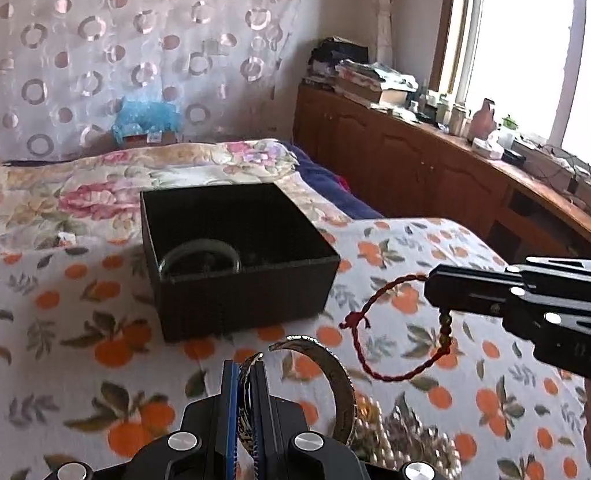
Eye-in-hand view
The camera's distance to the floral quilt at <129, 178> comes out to 1103 millimeters.
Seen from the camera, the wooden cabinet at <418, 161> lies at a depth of 1546 millimeters.
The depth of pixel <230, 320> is 237 millimeters.
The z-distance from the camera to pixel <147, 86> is 1769 millimeters.
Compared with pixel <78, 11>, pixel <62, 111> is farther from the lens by 230 millimeters.
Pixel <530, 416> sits 224 millimeters from the camera.
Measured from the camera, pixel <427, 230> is 457 millimeters away.
